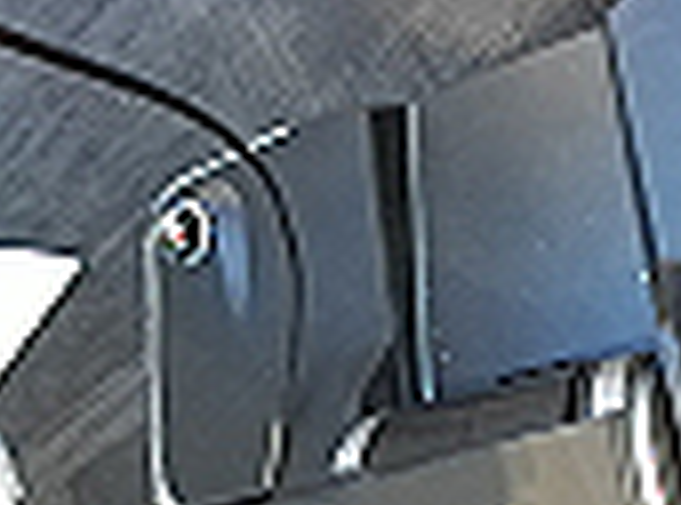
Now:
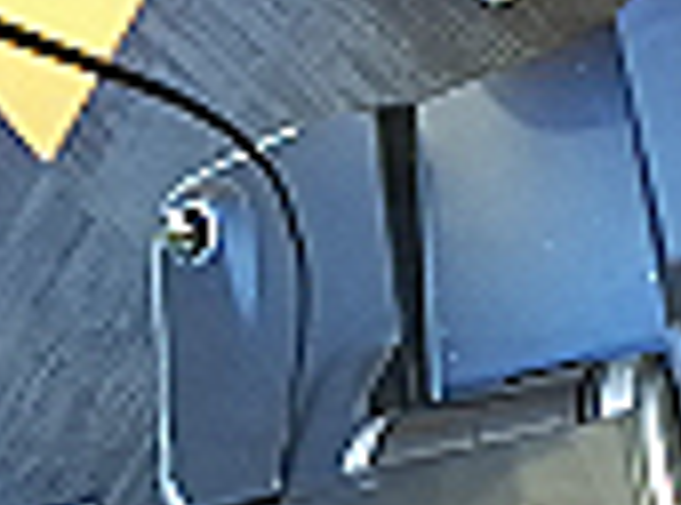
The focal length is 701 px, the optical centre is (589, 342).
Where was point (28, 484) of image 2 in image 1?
hidden
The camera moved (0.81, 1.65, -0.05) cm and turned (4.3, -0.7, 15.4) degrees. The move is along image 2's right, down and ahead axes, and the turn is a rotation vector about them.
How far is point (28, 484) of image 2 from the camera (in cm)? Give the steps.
Same point in image 1: hidden, so can't triangulate
Depth ≈ 100.0 cm
